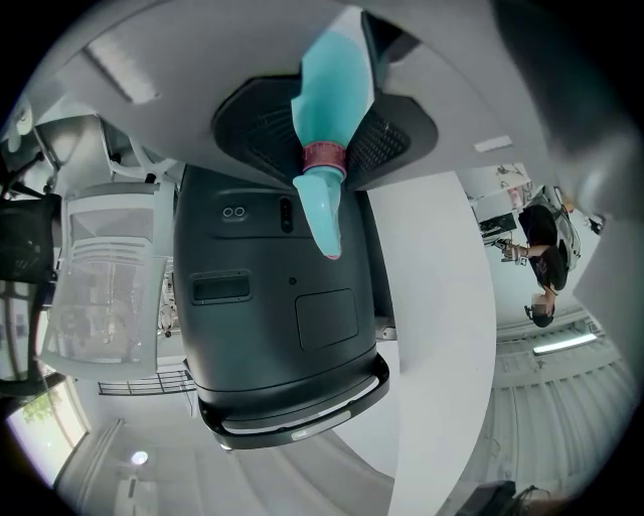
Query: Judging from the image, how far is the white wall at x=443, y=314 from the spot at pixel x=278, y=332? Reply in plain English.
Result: The real-world distance between the white wall at x=443, y=314 and the spot at pixel x=278, y=332 is approximately 14.1 inches.
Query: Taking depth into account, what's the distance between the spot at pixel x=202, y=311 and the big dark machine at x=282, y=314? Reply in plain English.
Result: The spot at pixel x=202, y=311 and the big dark machine at x=282, y=314 are 6.2 inches apart.
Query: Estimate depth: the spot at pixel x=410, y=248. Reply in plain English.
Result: Looking through the camera, the spot at pixel x=410, y=248 is about 13.4 inches away.
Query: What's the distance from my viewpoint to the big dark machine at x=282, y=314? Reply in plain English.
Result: The estimated depth of the big dark machine at x=282, y=314 from the camera is 11.4 inches.
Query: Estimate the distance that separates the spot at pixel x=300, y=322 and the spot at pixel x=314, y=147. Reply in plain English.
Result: From the spot at pixel x=300, y=322 to the spot at pixel x=314, y=147 it is 11.7 inches.
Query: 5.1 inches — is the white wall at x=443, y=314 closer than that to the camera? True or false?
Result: False.
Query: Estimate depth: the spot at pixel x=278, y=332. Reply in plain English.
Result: From the lens, the spot at pixel x=278, y=332 is about 11.1 inches away.
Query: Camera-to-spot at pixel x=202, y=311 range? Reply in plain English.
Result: The estimated depth of the spot at pixel x=202, y=311 from the camera is 9.5 inches.
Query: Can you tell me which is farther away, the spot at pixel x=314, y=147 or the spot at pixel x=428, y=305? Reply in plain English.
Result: Of the spot at pixel x=314, y=147 and the spot at pixel x=428, y=305, the more remote from the camera is the spot at pixel x=428, y=305.
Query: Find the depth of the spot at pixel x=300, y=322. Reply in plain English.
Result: The spot at pixel x=300, y=322 is at a depth of 11.8 inches.
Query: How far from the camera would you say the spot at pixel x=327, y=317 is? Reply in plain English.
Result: The spot at pixel x=327, y=317 lies at roughly 12.9 inches from the camera.
